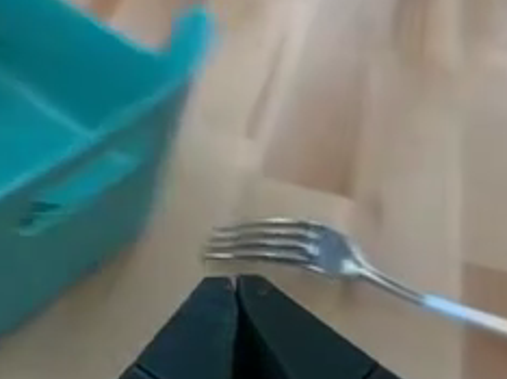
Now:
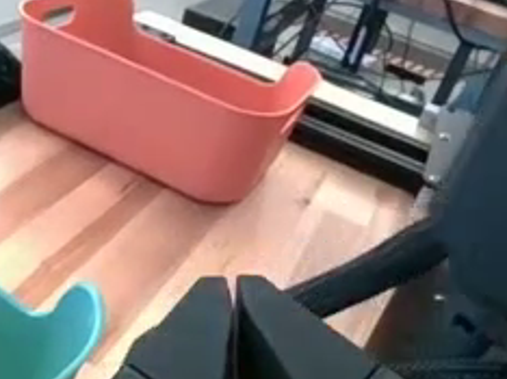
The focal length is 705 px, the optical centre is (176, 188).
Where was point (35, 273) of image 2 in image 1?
hidden
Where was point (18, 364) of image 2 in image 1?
[103, 80]
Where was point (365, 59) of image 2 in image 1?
out of view
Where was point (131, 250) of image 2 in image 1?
out of view
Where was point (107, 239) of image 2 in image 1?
out of view
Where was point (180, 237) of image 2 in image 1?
out of view
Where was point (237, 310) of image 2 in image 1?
on the gripper
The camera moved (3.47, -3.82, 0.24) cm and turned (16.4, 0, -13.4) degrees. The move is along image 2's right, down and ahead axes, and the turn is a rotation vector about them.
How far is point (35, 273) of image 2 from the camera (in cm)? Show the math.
Same point in image 1: hidden, so can't triangulate
Depth by eye ≈ 37.5 cm
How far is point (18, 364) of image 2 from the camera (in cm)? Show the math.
Same point in image 1: (103, 80)
Lens distortion: small
With the camera's turn undone = (103, 80) rotated by (-16.4, 0, 13.4) degrees = (107, 267)
Disparity in y = 267 − 364 = -97 px
Pixels from centre = 267 − 188 = 79 px
Depth = (focal length × move down − pixels from centre × move ahead) ÷ disparity = (705 × (-3.82) − 79 × 0.24) ÷ (-97) = (-2693.1 − 18.96) ÷ (-97) = -2712.06 ÷ (-97) = 28.0 cm
